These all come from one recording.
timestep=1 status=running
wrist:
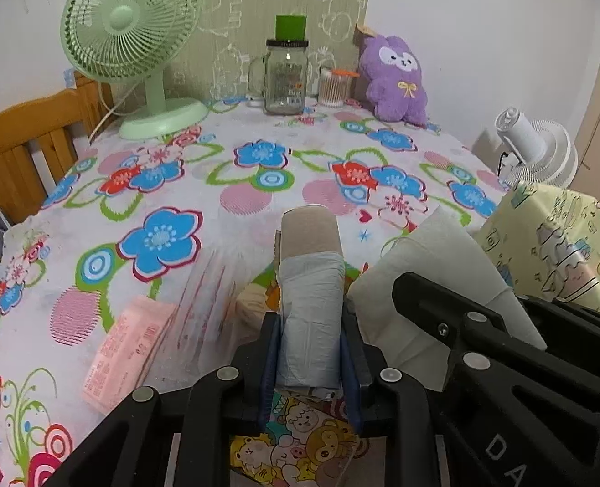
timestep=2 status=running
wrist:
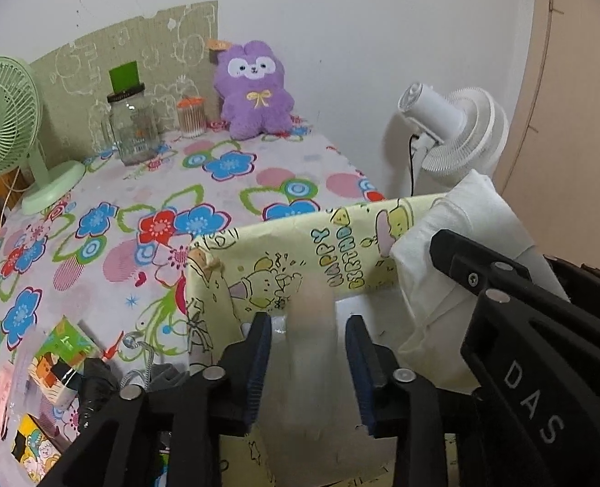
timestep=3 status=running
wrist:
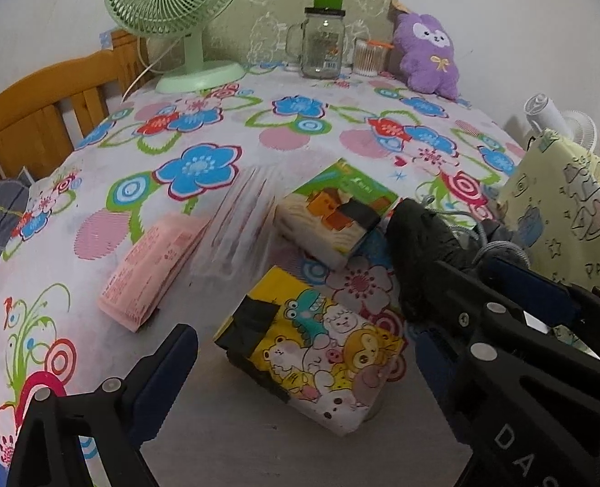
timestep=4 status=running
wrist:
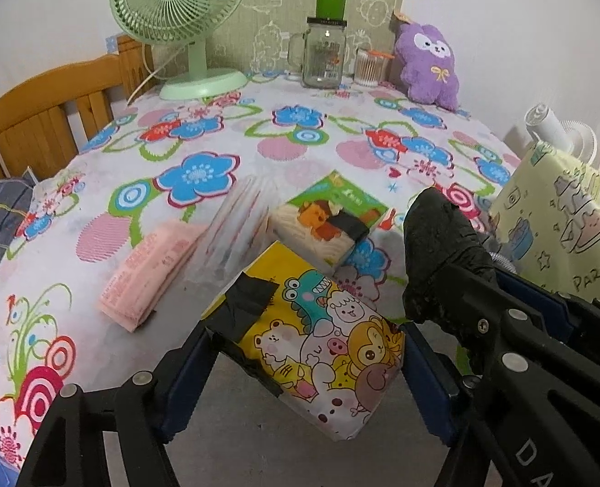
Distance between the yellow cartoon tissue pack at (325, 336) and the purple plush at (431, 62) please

I get 22.5 inches.

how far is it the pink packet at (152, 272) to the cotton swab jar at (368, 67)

The distance is about 21.4 inches.

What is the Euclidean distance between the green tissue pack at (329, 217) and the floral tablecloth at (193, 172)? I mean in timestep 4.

My estimate is 6.0 inches.

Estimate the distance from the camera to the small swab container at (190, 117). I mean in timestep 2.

About 18.6 inches.

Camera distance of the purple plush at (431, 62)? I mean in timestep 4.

16.8 inches or so.

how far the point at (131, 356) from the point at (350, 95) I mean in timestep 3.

It comes to 16.8 inches.

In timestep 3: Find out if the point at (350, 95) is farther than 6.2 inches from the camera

yes

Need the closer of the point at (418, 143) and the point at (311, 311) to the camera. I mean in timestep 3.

The point at (311, 311), by the look of it.

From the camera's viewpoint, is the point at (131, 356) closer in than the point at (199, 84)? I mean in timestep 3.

yes

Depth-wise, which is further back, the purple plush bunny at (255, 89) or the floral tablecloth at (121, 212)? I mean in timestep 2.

I think the purple plush bunny.

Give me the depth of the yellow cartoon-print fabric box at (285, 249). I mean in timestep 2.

About 6.5 inches from the camera.

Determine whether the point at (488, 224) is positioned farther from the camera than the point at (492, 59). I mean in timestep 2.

no

